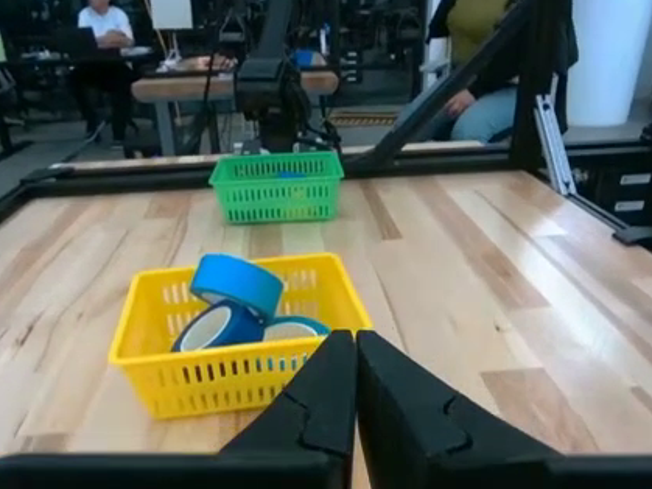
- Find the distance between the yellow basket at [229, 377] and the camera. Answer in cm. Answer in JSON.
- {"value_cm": 29.6}
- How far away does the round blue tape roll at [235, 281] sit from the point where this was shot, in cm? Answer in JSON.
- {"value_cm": 32.4}
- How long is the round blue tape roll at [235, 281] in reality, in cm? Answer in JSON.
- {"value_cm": 5.7}
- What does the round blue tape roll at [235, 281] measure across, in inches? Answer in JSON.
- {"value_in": 1.1}
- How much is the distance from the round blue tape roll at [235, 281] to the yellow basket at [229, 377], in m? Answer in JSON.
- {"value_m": 0.062}
